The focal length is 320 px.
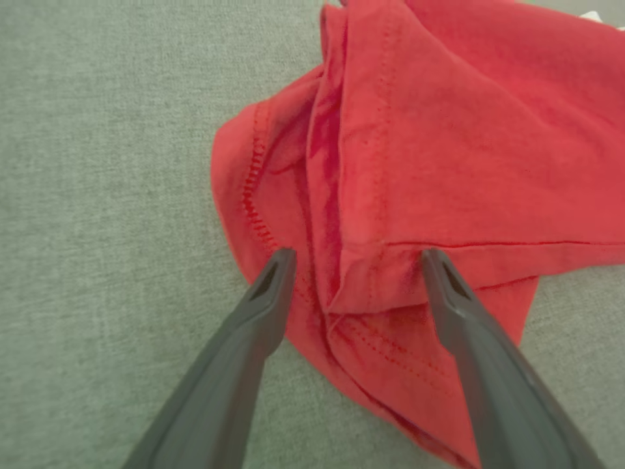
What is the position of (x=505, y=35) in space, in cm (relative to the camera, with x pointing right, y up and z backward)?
(8.8, 9.1, -13.5)

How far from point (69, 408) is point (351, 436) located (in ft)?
0.274

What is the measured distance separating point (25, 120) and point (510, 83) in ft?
0.665

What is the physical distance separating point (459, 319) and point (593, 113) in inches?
5.87

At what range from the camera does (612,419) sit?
10.9 centimetres

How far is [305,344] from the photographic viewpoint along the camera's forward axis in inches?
4.04

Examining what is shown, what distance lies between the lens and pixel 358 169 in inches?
4.03

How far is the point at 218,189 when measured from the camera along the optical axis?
11.0 cm

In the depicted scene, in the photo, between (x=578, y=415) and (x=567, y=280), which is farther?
(x=567, y=280)

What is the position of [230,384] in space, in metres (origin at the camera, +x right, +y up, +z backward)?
(-0.016, -0.030, -0.064)

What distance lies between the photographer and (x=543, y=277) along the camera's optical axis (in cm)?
12.8

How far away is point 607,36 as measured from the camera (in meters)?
0.130

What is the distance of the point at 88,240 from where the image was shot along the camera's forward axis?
110 millimetres

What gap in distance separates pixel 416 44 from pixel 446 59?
0.015 metres

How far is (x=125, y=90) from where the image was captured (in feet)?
0.450

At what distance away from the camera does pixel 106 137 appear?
126mm

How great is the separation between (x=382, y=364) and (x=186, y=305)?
6.9 centimetres

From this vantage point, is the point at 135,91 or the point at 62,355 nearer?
the point at 62,355

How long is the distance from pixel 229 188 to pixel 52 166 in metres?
0.065

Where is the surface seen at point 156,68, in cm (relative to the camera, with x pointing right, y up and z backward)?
(-6.7, 7.2, -14.5)

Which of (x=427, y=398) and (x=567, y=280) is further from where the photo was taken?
(x=567, y=280)
